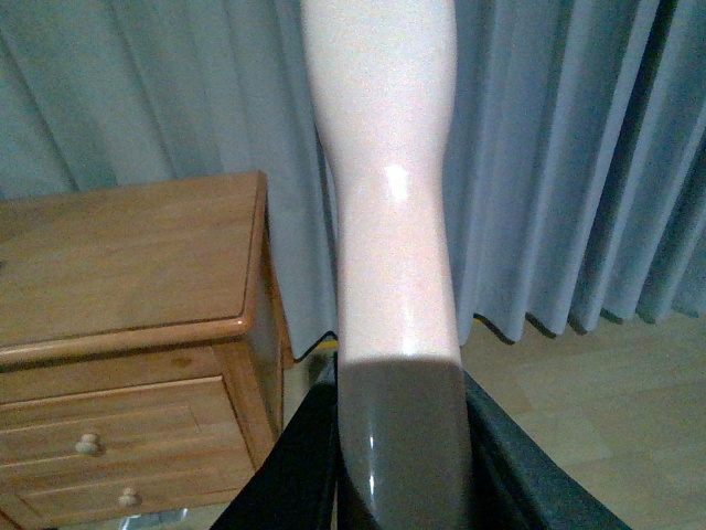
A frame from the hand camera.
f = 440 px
Given the nightstand at (x=122, y=277) and the spot at (x=463, y=406), return the one closer to the camera.
a. the nightstand at (x=122, y=277)
b. the spot at (x=463, y=406)
b.
Order the spot at (x=528, y=472) and the spot at (x=432, y=98) by distance to the camera: which is closest?
a. the spot at (x=528, y=472)
b. the spot at (x=432, y=98)
a.
I want to know how far the pale pink brush handle at (x=392, y=199) is from the camera.
a. 228 mm
b. 367 mm
c. 141 mm
d. 88 mm
d.
